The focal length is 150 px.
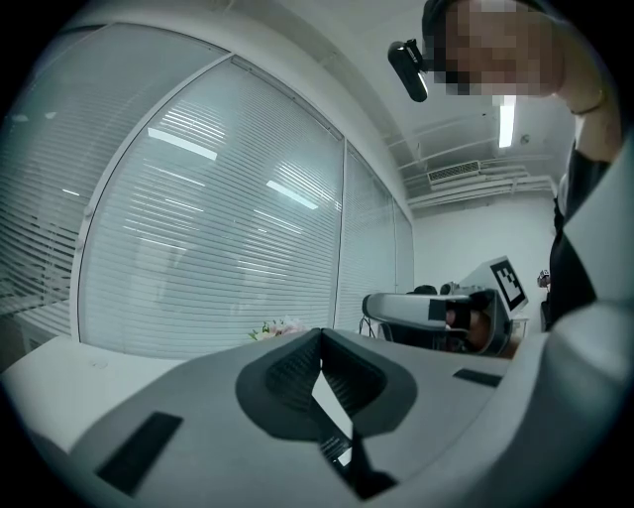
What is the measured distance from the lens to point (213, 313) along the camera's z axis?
1.428 ft

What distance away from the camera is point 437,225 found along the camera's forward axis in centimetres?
224.3

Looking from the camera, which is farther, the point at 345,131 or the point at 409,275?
the point at 409,275

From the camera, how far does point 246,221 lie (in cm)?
54.3

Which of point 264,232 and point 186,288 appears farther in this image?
point 264,232

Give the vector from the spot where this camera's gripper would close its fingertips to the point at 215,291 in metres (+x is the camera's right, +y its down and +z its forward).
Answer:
(-0.352, 0.073, 0.339)

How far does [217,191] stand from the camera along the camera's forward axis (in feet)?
1.53

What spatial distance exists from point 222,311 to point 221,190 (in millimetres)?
438

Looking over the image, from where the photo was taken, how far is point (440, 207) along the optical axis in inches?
89.65

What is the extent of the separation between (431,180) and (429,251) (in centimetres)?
118.7

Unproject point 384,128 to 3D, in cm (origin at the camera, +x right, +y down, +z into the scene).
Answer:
(104.4, -191.8, 176.5)

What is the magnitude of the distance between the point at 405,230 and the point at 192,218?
2.50 metres

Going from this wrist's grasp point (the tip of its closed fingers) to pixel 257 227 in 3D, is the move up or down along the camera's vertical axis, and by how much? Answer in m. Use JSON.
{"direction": "up", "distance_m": 0.161}

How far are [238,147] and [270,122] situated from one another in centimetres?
29.7

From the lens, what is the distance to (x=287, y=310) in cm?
64.2

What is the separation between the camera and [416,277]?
2.25 m

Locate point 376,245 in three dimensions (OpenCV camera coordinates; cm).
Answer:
(54.2, -7.9, 128.0)

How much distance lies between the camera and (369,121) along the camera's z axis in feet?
5.49

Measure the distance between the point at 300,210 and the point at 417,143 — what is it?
8.135ft

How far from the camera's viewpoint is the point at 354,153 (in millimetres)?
1211

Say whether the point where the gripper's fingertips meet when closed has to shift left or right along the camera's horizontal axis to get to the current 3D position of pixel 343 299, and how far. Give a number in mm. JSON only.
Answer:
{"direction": "right", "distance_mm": 155}

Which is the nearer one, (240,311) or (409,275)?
(240,311)

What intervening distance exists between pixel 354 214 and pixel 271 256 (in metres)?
0.71

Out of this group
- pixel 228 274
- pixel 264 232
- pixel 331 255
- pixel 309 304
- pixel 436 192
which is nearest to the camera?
pixel 228 274

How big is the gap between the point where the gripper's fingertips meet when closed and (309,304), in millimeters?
652

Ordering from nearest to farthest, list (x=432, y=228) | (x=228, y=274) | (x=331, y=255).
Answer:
(x=228, y=274) → (x=331, y=255) → (x=432, y=228)

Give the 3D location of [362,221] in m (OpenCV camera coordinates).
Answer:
(0.359, -0.256, 1.131)
